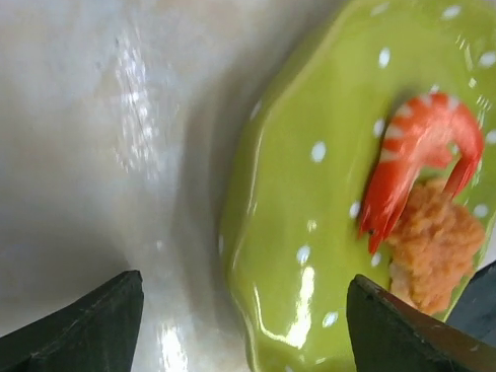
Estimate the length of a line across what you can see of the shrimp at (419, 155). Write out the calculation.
Actual size ≈ 5.8 cm
Endpoints: (365, 195), (474, 117)
Size in the image = √((474 − 365)² + (195 − 117)²) = 134 px
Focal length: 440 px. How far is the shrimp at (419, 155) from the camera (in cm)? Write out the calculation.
Depth = focal length × actual size ÷ size in the image = 440 × 5.8 ÷ 134 = 19.0 cm
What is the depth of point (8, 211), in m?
0.122
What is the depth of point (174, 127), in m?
0.145
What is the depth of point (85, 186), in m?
0.133
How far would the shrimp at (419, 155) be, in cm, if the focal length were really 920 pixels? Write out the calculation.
Depth = focal length × actual size ÷ size in the image = 920 × 5.8 ÷ 134 = 39.8 cm
